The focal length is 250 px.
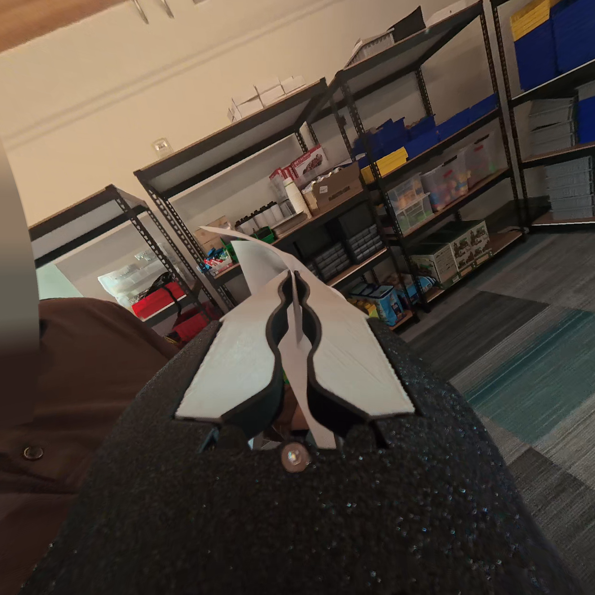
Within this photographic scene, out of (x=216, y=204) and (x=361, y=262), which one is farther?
(x=216, y=204)

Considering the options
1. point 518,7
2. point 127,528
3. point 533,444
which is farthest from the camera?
point 518,7

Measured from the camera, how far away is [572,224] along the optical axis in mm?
2026

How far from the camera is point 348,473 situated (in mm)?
49

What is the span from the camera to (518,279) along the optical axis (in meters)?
1.924

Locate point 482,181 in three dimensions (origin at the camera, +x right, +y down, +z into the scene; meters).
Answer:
(1.544, -0.971, 2.088)

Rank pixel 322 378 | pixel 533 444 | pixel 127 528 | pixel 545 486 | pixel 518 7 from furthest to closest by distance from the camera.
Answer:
pixel 518 7
pixel 533 444
pixel 545 486
pixel 322 378
pixel 127 528

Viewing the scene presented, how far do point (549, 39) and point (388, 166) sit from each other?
1.301m

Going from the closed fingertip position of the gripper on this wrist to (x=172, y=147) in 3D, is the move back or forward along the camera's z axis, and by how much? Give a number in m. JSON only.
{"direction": "forward", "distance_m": 1.739}

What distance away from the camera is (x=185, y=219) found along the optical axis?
2.028 metres

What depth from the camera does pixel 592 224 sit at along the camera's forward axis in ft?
6.326

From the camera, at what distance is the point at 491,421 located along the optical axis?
1198 mm

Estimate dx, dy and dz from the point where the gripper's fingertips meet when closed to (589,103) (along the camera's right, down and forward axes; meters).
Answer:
(1.970, -1.298, 1.532)

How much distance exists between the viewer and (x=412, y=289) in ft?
6.775

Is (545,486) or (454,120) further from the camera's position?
(454,120)

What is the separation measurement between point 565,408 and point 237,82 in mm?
2820

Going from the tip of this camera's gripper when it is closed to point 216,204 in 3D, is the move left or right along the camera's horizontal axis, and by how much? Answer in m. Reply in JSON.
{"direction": "left", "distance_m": 0.673}

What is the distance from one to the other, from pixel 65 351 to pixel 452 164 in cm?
240.2

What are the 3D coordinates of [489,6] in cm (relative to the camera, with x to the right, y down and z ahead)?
(140.8, -212.7, 182.8)

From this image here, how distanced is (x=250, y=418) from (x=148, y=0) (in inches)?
108.52

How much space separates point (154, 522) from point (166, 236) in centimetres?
215.9

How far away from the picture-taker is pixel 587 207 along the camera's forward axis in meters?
1.957

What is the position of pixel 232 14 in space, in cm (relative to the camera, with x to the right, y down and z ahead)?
(-47.2, -205.8, 181.3)

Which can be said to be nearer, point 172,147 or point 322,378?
point 322,378

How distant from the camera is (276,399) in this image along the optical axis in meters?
0.071

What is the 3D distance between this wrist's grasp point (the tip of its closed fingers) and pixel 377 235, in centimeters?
184.0

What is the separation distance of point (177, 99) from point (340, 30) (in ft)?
4.749
